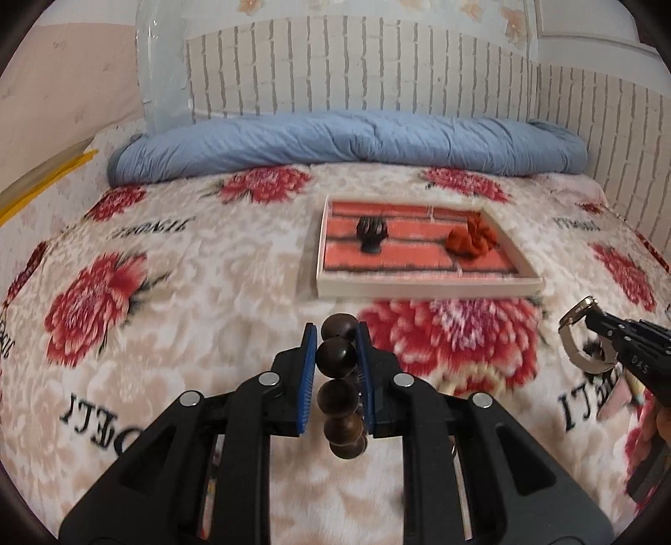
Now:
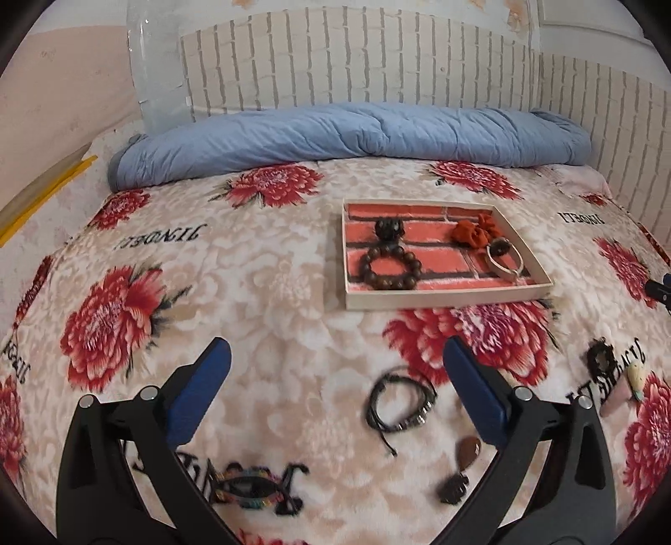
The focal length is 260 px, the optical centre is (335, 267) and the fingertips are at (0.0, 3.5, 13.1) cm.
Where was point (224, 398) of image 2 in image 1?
[185, 375]
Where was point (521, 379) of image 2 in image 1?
[506, 378]
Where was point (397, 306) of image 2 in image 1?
[371, 295]
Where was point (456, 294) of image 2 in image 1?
[434, 285]
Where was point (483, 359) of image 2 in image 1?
[462, 355]
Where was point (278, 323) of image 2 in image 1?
[247, 306]
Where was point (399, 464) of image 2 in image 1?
[361, 463]
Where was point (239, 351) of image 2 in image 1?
[206, 332]
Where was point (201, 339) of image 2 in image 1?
[173, 320]
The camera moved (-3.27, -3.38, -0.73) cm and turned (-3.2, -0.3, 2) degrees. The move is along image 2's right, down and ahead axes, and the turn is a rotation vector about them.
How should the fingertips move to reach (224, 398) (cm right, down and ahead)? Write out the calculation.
In image 1: (185, 375)
Lens distortion: significant, but it mostly cancels in the depth
Without the rotation = (185, 375) rotated by (3.2, 0.3, -2) degrees = (194, 363)
Parallax in y = 363 - 398 = -35 px
Pixels from centre = 363 - 267 = 96 px
Depth = (focal length * move down - pixels from centre * move ahead) / parallax = (260 * (-3.38) - 96 * (-0.73)) / (-35) = (-878.8 - (-70.08)) / (-35) = -808.72 / (-35) = 23.1 cm
Right of the camera ~ -11.8 cm
Down from the camera ~ 13.9 cm
From the fingertips = (right, down, depth) - fingertips = (-11.8, 13.9, 23.1) - (0.0, 3.5, 13.1) = (-11.8, 10.4, 10.0) cm
Would the fingertips close on that exact spot? no
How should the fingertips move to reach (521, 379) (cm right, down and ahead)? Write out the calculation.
In image 1: (506, 378)
Lens distortion: too large to triangulate
Estimated depth ~ 23.2 cm
Right of the camera ~ 22.6 cm
Down from the camera ~ 13.7 cm
From the fingertips = (right, down, depth) - fingertips = (22.6, 13.7, 23.2) - (0.0, 3.5, 13.1) = (22.6, 10.2, 10.1) cm
Would the fingertips close on that exact spot? no
